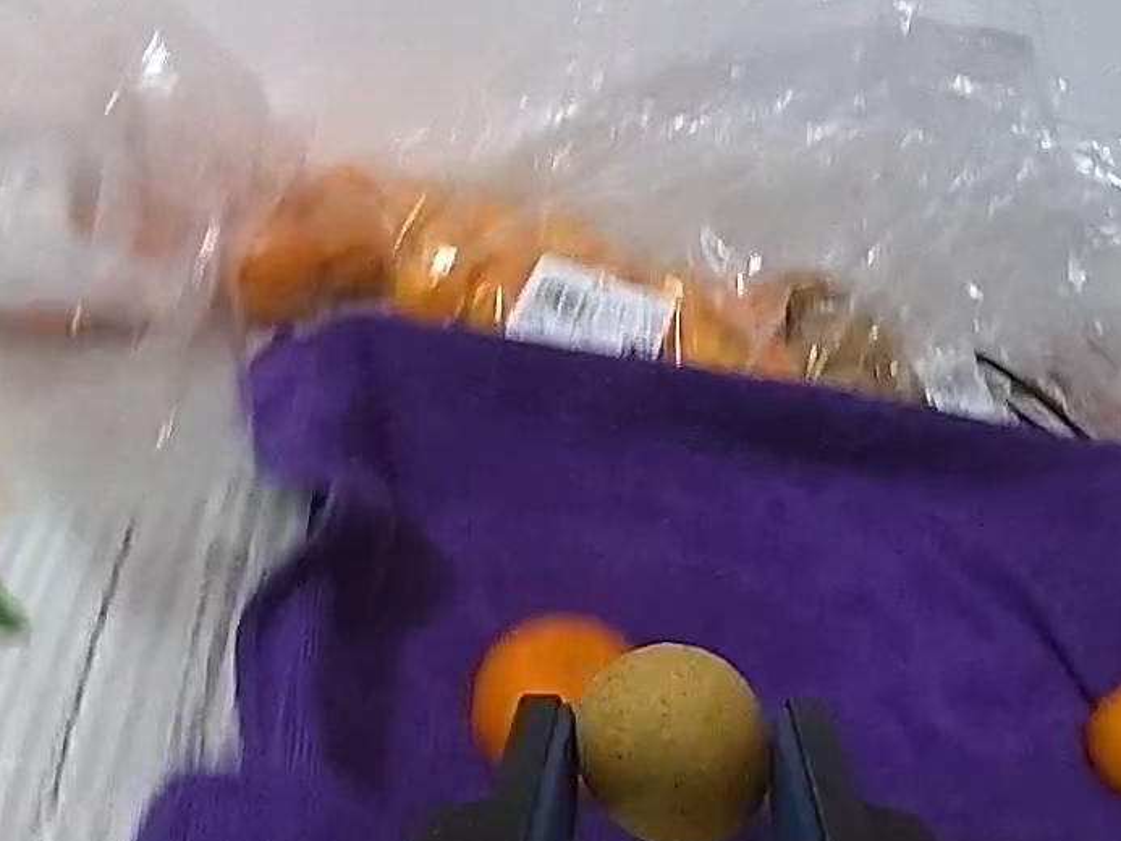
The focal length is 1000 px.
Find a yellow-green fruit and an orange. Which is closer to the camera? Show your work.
Yellow-green fruit: at (672, 735), depth: about 11.1 cm
Orange: at (545, 654), depth: about 21.5 cm
Depths: 11.1 < 21.5
Closer: yellow-green fruit
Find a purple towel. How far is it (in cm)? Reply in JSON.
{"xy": [950, 581], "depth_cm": 34.0}
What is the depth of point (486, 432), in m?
0.31
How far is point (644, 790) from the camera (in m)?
0.11
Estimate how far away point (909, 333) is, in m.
0.41
